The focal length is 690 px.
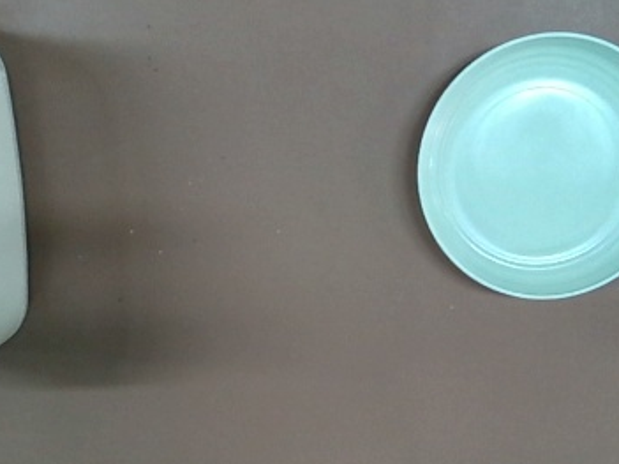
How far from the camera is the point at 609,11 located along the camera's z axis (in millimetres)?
497

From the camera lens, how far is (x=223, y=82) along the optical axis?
51.7 centimetres

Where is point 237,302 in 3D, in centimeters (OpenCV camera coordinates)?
(-5.7, 5.6, 55.0)

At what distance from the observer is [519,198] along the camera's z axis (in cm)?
51.7

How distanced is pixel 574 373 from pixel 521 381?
4.4 cm

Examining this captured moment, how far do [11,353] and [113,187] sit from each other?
164 millimetres

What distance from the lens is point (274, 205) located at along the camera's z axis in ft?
1.75

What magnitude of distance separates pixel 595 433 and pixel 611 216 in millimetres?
186

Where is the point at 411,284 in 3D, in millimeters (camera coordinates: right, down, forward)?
(82, 42, 542)

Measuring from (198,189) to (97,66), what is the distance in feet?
0.39

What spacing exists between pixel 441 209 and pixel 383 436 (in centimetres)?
20.0

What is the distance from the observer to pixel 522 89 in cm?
50.1

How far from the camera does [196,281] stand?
54.8 cm

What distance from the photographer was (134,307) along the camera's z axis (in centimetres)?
55.4

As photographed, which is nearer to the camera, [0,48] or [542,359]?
[0,48]

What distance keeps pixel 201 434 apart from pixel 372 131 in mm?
287

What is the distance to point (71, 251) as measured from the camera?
0.55 meters

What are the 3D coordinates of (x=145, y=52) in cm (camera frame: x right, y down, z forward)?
(-12.2, -13.5, 51.5)

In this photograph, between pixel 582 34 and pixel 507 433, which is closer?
pixel 582 34

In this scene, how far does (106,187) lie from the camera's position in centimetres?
53.6

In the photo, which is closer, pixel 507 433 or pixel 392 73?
pixel 392 73
